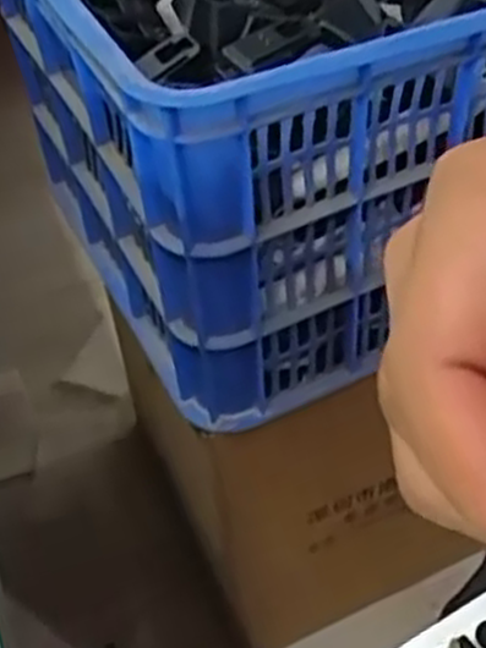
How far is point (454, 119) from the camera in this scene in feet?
2.01

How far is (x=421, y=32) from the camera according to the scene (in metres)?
0.53

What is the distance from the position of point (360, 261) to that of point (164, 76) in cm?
18.6

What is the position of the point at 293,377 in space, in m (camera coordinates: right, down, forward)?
(0.039, 0.040, 0.716)

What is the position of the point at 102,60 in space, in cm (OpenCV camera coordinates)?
(-7.7, -14.7, 53.0)

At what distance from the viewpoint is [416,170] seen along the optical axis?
61.9 centimetres

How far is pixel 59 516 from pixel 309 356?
545mm

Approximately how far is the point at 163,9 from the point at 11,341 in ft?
2.35

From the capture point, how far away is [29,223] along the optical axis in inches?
58.20

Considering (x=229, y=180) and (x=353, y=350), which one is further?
(x=353, y=350)

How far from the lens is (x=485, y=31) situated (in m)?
0.55

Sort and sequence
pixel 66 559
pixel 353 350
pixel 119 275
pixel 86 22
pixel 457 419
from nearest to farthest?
pixel 457 419 < pixel 86 22 < pixel 353 350 < pixel 119 275 < pixel 66 559

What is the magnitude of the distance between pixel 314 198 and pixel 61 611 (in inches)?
25.23

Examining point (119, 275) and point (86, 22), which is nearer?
point (86, 22)

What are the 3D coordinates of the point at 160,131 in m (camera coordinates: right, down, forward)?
(-0.044, -0.105, 0.514)

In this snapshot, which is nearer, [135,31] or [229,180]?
[229,180]

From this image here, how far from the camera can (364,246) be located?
66.1 cm

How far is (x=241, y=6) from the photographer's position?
2.030 feet

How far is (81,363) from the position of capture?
4.190 feet

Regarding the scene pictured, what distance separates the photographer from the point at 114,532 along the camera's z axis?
3.738ft

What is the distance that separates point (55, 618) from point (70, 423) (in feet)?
0.82

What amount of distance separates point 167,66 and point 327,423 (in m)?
0.36

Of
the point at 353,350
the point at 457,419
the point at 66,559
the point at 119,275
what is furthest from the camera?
the point at 66,559
